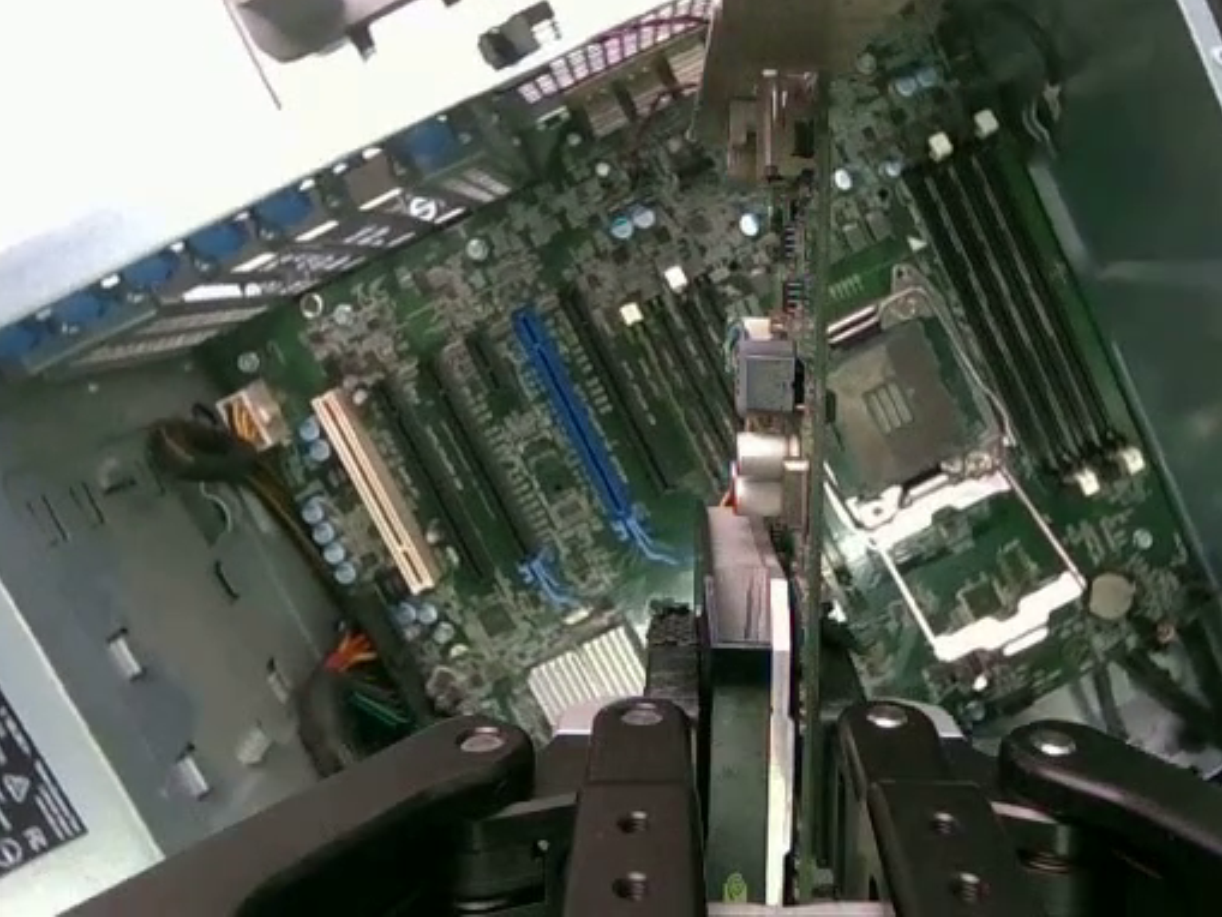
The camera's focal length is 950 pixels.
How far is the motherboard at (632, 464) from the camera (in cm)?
38.3
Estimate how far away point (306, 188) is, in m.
0.257
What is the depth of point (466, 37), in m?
0.221
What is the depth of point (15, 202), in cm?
38.1
